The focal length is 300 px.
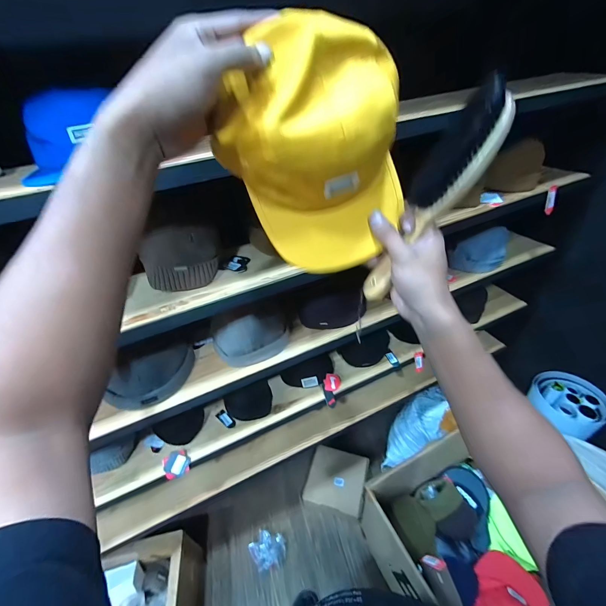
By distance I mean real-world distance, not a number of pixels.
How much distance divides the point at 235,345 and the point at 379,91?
22.00 inches

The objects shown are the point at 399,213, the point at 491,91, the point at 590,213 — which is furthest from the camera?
the point at 590,213

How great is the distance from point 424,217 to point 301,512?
4.888 ft

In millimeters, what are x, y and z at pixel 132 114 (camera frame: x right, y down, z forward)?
(-124, -137, 221)

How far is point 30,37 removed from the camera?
0.53 m

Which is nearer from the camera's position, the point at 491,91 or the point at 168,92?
the point at 168,92

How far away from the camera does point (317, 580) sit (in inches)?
47.77

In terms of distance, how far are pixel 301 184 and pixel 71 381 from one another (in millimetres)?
259

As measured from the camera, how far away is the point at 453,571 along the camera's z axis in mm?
749

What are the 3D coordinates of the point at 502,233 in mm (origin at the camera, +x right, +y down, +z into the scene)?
(568, -200, 857)

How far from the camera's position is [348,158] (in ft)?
0.92

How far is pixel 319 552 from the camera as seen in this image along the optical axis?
127.8cm

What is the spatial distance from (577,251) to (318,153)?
111.4 centimetres

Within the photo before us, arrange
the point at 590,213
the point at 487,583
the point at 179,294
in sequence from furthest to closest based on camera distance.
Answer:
the point at 590,213, the point at 487,583, the point at 179,294

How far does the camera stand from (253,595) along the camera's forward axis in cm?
119.7

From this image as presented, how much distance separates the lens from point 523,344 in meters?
1.25

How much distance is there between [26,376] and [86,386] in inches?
1.79

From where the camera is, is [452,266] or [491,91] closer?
[491,91]

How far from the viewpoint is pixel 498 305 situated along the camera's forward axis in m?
1.14

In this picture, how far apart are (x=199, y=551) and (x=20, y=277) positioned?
58.65 inches

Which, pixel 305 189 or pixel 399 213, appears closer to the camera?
pixel 305 189

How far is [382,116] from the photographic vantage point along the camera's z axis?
0.28 metres

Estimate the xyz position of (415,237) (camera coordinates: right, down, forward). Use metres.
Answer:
(0.127, -0.075, 0.341)
